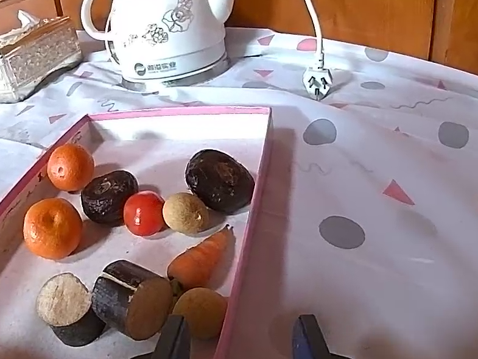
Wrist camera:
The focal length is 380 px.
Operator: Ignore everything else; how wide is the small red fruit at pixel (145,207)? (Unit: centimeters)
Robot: About 2.5 centimeters.
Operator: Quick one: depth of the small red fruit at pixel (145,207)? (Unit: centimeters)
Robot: About 23.1 centimeters.
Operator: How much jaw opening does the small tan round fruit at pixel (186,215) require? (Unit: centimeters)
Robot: About 2.8 centimeters.
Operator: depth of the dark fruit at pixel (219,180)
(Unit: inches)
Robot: About 9.5 inches.
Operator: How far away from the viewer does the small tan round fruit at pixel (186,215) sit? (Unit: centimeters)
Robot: About 22.7 centimeters.
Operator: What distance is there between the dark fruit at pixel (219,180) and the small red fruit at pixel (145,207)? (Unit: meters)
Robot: About 0.051 meters.
